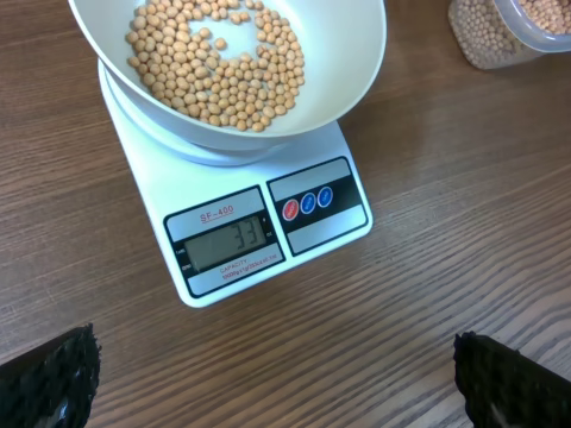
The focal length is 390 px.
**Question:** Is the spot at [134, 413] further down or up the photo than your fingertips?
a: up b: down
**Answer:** b

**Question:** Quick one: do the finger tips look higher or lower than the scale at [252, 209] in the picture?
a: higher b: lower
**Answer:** b

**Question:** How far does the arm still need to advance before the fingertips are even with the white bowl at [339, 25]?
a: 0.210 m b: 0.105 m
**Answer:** a

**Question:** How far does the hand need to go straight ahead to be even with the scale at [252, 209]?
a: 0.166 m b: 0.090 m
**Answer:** a

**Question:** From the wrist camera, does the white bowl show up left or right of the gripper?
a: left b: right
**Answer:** b

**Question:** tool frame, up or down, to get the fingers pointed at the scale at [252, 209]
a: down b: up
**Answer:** a

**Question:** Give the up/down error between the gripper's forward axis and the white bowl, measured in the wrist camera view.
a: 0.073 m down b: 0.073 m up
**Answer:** b

